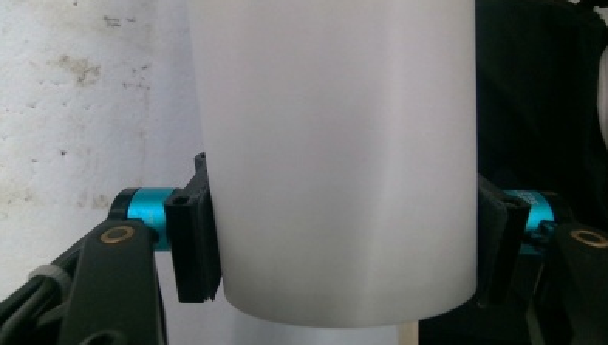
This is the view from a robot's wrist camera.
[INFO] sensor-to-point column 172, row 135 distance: 175 mm
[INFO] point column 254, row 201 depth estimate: 71 mm
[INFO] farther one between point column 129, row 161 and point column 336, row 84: point column 129, row 161
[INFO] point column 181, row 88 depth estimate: 178 mm
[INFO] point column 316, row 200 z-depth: 67 mm
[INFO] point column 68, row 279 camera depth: 67 mm
